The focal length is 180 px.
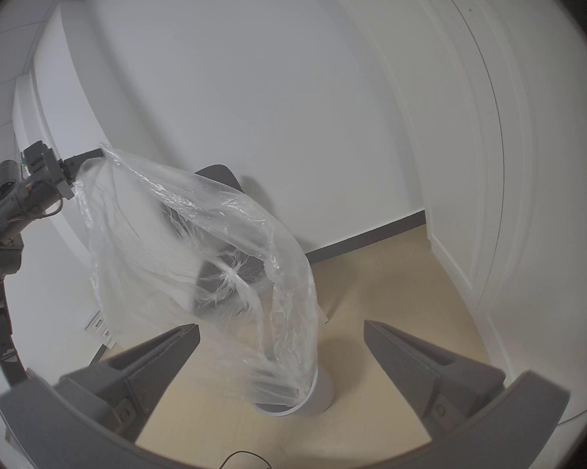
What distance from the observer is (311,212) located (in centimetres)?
94.1

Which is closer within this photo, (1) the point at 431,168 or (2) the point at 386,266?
(1) the point at 431,168

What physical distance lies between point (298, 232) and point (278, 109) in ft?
2.07

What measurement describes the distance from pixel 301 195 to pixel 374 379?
0.83 metres

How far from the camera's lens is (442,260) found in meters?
0.64

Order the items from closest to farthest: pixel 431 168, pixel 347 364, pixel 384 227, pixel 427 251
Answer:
1. pixel 431 168
2. pixel 347 364
3. pixel 427 251
4. pixel 384 227

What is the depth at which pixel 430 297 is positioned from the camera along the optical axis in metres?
0.59

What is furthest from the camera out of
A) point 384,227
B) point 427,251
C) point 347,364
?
point 384,227

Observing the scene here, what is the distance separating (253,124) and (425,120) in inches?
26.43

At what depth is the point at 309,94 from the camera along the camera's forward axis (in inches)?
25.10

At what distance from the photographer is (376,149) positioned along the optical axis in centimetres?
73.4

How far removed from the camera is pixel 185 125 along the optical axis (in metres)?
0.73

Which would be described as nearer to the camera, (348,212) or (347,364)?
(347,364)

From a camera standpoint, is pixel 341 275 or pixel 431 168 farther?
pixel 341 275

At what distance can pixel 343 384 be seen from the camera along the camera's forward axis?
1.621 ft

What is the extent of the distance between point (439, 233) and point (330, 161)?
1.798 ft

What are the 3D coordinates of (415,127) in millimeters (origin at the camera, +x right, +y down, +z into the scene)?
(371, -318, 433)

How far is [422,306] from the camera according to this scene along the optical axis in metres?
0.58

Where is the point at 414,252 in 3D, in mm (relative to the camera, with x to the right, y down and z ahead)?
(602, 88, 796)

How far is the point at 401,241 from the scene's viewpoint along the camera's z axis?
90.0 cm

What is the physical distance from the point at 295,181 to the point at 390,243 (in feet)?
2.01

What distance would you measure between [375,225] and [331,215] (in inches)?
9.89

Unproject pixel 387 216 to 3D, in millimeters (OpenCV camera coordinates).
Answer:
(505, -99, 903)
